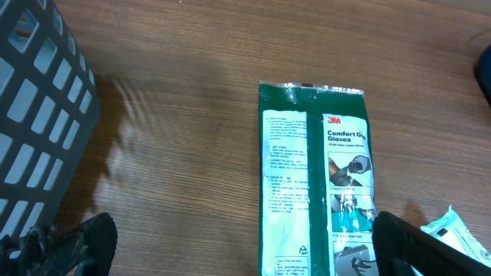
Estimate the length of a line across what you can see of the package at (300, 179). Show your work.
Actual span ≈ 12.4 cm
Edge pixels: (261, 179), (373, 179)
Apparent span = 373 - 261 = 112 px
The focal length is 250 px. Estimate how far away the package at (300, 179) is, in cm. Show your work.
Depth = focal length * actual span / apparent span = 250 * 12.4 / 112 = 27.7 cm
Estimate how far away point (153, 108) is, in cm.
29.2
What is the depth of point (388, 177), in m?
0.295
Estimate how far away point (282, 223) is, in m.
0.252
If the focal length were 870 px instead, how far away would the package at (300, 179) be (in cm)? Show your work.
Depth = focal length * actual span / apparent span = 870 * 12.4 / 112 = 96.3 cm
